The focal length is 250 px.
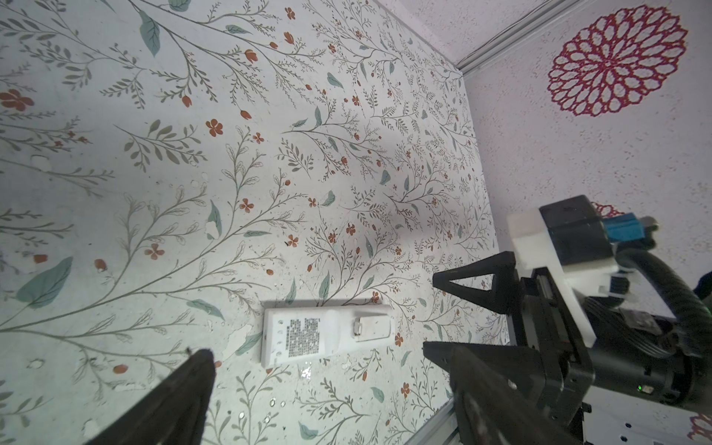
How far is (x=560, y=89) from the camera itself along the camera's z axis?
2.029 feet

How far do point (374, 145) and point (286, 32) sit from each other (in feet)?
0.633

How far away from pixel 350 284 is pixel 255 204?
0.507 ft

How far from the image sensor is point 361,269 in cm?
34.2

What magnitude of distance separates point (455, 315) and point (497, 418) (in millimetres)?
468

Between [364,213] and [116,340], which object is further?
[364,213]

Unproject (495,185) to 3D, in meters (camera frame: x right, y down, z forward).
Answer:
(0.474, -0.095, 0.728)

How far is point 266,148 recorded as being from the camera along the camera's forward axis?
28.4cm

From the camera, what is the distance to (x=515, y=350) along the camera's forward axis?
17.4 cm

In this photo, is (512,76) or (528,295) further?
(512,76)

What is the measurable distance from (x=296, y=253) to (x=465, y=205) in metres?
0.476

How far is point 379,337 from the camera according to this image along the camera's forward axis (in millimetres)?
307

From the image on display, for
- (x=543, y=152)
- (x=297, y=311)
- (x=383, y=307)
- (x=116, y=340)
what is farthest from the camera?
(x=543, y=152)

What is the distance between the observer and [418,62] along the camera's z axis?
0.571 metres

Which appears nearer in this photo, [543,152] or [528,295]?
[528,295]

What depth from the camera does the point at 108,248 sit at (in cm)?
18.6

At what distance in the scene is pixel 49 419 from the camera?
15.4cm

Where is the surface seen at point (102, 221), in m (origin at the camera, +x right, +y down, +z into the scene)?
(-0.173, 0.001, 0.186)

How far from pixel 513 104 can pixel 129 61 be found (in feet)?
2.795

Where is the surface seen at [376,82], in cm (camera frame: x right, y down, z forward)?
(7.6, -23.2, 44.8)

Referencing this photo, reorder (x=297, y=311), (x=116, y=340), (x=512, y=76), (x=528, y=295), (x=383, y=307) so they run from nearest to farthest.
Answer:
(x=116, y=340) < (x=528, y=295) < (x=297, y=311) < (x=383, y=307) < (x=512, y=76)

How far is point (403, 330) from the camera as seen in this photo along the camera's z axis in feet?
1.230

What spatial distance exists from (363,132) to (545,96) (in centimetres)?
58.2
